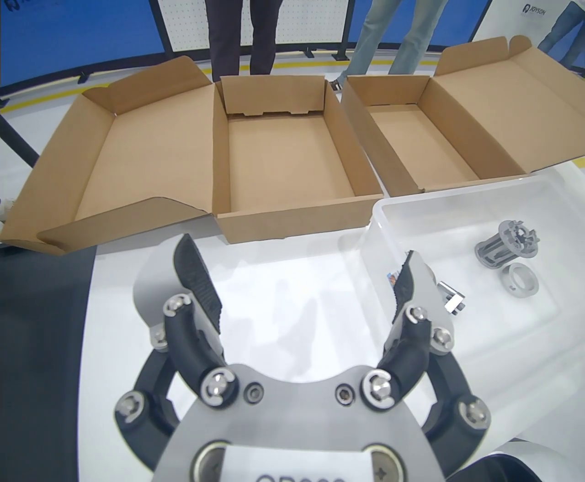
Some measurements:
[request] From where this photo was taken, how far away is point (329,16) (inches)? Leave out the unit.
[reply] 57.7
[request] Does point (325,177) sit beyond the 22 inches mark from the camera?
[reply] No
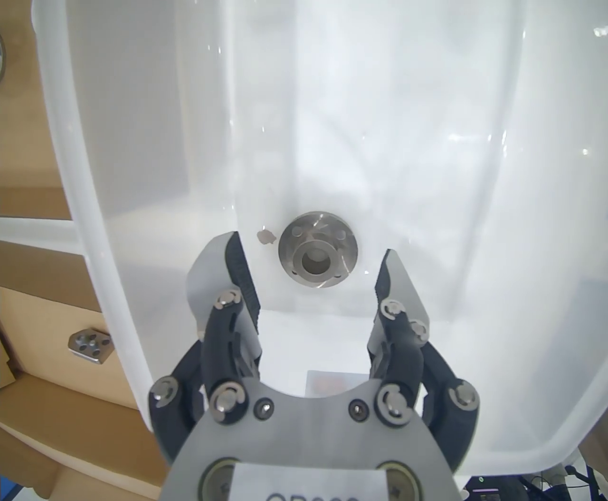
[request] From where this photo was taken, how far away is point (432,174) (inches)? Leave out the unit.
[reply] 5.5
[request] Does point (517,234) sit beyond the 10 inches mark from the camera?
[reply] No
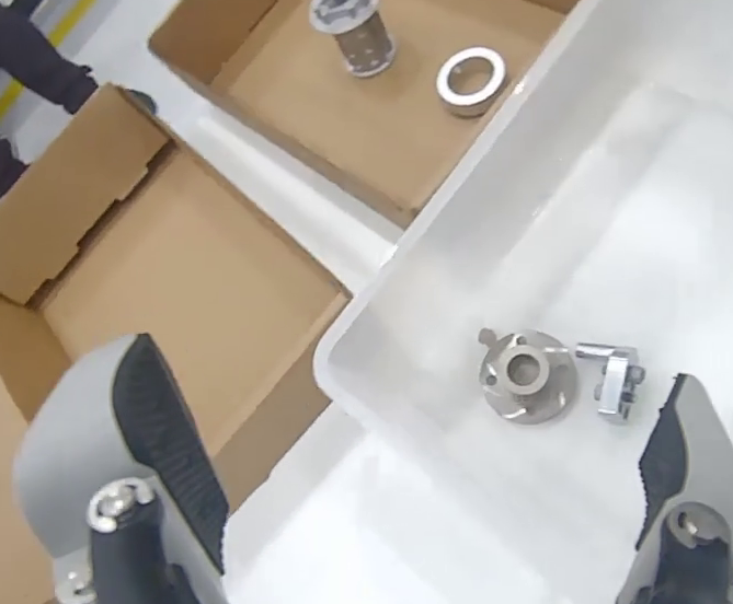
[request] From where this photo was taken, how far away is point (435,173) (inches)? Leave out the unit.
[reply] 14.9
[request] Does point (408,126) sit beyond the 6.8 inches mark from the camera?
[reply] Yes
